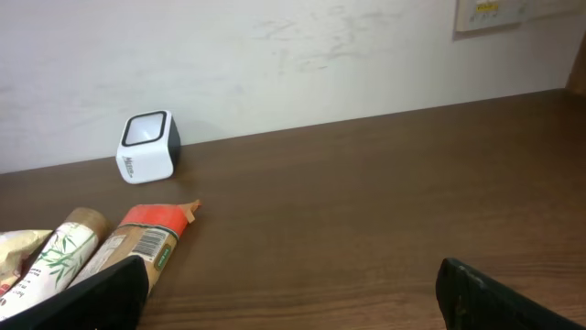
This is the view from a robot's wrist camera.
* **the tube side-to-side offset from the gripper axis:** Left 25.8 centimeters
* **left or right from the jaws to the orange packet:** Left
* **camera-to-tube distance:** 32.5 centimeters
